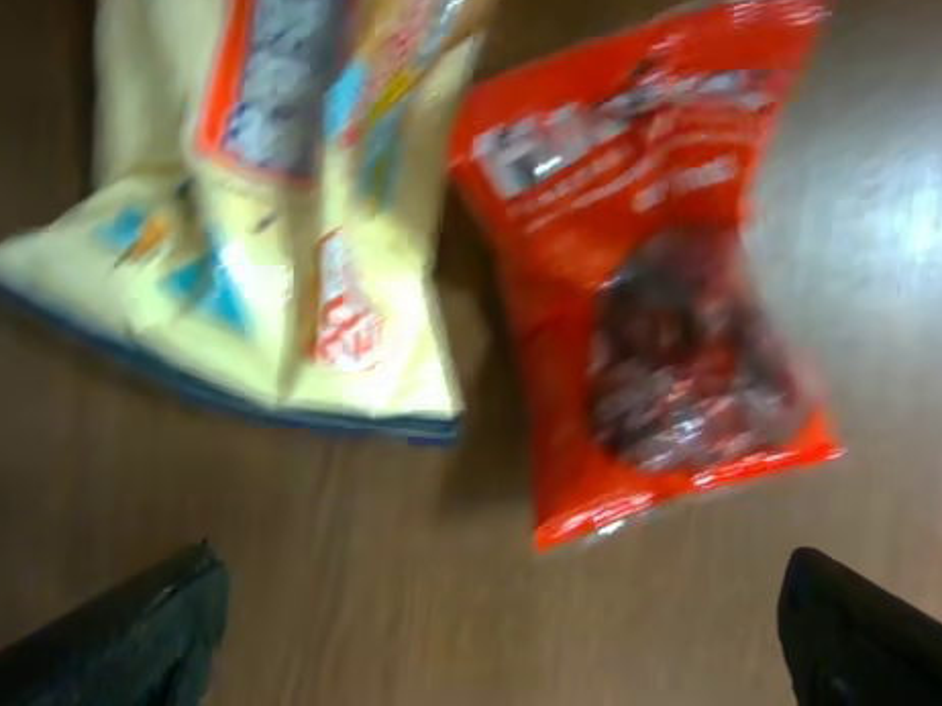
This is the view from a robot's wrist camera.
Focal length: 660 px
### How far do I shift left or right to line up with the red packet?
Probably 4.3 cm to the right.

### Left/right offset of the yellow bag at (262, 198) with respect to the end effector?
Estimate: 6.4 cm to the left.

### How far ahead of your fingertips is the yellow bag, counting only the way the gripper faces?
Roughly 10.2 cm ahead of the tips.

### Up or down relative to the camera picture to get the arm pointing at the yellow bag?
Go up.

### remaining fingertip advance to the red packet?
The red packet: 10.2 cm.

